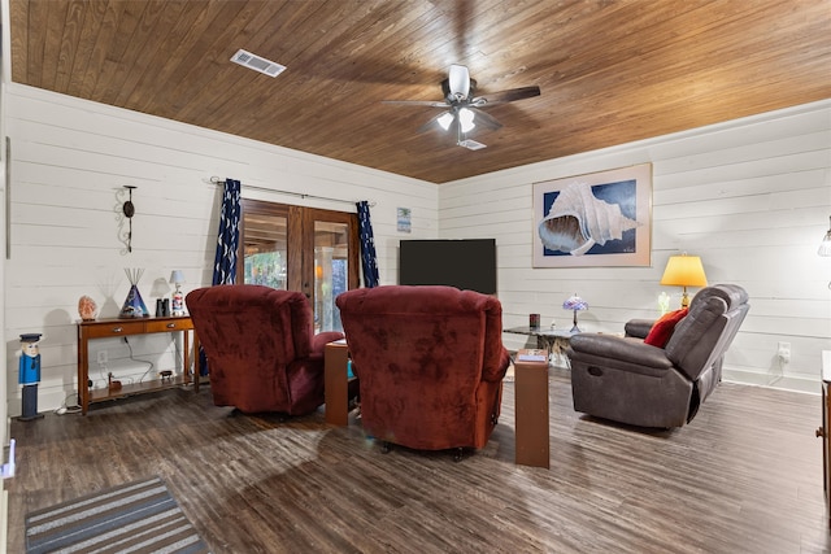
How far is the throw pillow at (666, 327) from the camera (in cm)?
310.5
